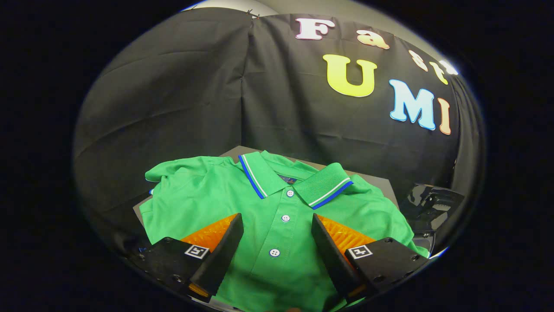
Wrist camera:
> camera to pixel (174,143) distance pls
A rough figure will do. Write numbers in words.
Fifty-two centimetres
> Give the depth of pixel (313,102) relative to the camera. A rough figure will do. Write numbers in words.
Seventy-one centimetres
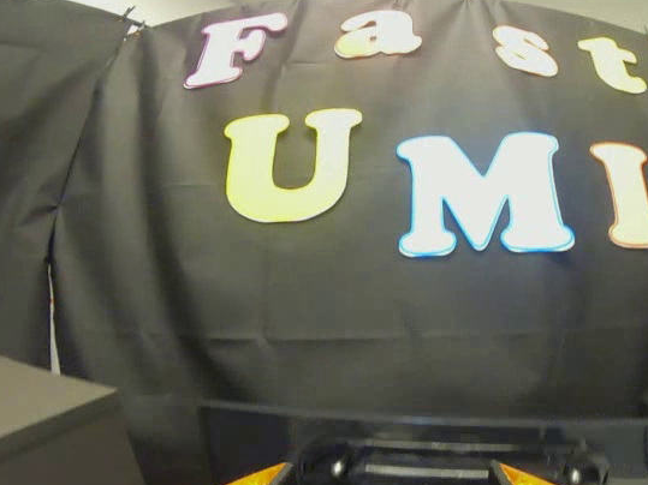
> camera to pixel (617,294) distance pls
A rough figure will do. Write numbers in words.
Sixty-five centimetres
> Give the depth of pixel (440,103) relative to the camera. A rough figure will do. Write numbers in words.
Eighty-five centimetres
